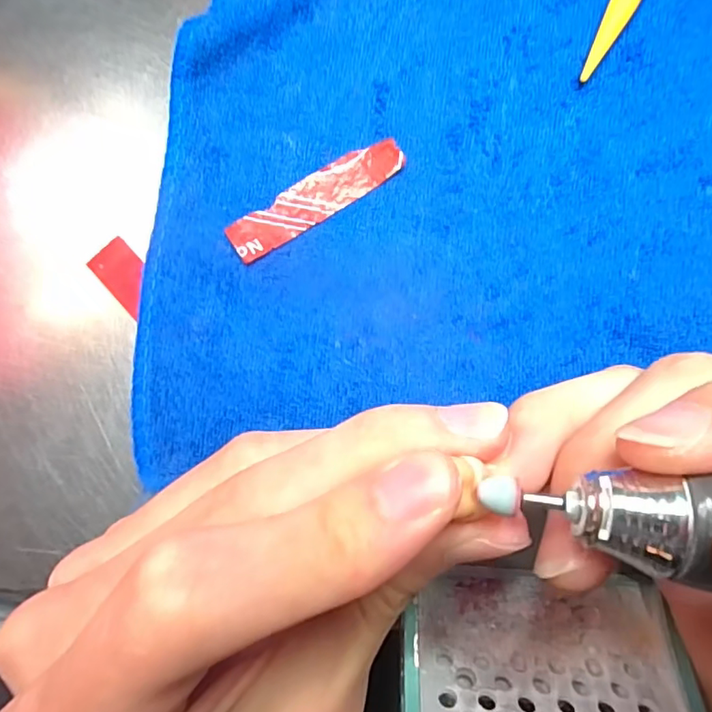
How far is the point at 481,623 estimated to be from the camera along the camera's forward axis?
149mm

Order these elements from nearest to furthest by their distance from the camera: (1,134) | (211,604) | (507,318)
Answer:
(211,604) → (507,318) → (1,134)

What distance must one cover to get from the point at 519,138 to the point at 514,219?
2.6 centimetres

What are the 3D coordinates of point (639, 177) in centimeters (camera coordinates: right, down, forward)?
(8.8, -5.5, 16.8)

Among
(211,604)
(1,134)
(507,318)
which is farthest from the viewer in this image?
(1,134)

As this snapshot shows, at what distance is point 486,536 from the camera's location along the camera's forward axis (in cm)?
9.4

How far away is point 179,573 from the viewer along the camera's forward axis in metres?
0.073

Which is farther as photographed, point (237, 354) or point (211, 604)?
point (237, 354)

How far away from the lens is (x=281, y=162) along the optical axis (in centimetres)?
17.3

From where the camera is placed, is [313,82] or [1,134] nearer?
[313,82]

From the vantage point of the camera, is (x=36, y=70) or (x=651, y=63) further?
(x=36, y=70)

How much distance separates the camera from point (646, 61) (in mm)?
172

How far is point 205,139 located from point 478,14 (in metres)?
0.097

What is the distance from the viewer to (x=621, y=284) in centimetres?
16.5

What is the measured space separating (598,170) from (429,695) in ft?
0.519

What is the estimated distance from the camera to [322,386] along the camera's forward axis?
0.544 ft

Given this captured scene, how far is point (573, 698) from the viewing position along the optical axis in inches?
5.41

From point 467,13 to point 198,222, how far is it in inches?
4.35

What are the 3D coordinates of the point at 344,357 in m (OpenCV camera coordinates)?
(-0.004, 0.000, 0.166)

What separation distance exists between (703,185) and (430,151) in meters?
0.084

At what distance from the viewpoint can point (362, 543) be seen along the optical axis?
8.1cm

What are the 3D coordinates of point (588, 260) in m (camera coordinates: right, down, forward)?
(0.071, -0.029, 0.166)

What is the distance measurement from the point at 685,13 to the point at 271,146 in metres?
0.139
